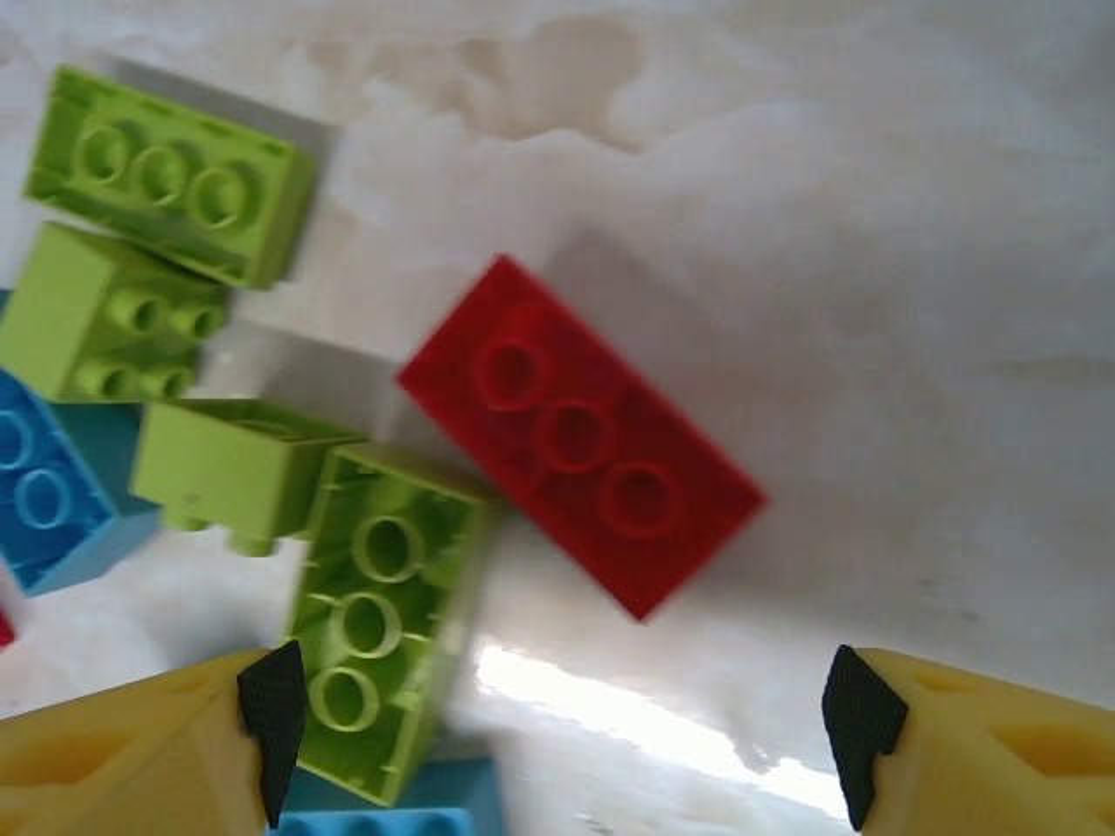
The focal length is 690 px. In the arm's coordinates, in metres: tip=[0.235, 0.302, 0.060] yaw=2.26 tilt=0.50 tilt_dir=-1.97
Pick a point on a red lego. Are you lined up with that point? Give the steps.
Red lego: at (582, 434)
Where the gripper would land: (620, 591)
Offset right in the image ≈ -0.004 m
Offset up in the image ≈ 0.033 m
Image right, in the arm's axes = (cos(yaw), sin(yaw)) = (cos(2.26), sin(2.26)) = (-0.636, 0.772)
Image up, in the arm's axes = (-sin(yaw), cos(yaw)) = (-0.772, -0.636)
Move = offset right * image right + offset up * image up = -0.004 * (-0.636, 0.772) + 0.033 * (-0.772, -0.636) = (-0.023, -0.024) m
Goal = tip + move = (0.235, 0.302) + (-0.023, -0.024) = (0.212, 0.278) m
Length of the move = sqrt((-0.023)^2 + (-0.024)^2) = 0.033 m
Lined up (within 0.02 m)? 0.033 >= 0.02, so no
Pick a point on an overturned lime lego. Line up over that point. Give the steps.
Overturned lime lego: at (384, 610)
Where the gripper would land: (620, 591)
Offset right in the image ≈ -0.043 m
Offset up in the image ≈ -0.001 m
Image right, in the arm's axes = (cos(yaw), sin(yaw)) = (cos(2.26), sin(2.26)) = (-0.636, 0.772)
Image up, in the arm's axes = (-sin(yaw), cos(yaw)) = (-0.772, -0.636)
Move = offset right * image right + offset up * image up = -0.043 * (-0.636, 0.772) + (-0.001) * (-0.772, -0.636) = (0.028, -0.033) m
Goal = tip + move = (0.235, 0.302) + (0.028, -0.033) = (0.263, 0.269) m
Length of the move = sqrt(0.028^2 + (-0.033)^2) = 0.043 m
Lined up already (within 0.02 m)? 0.043 >= 0.02, so no
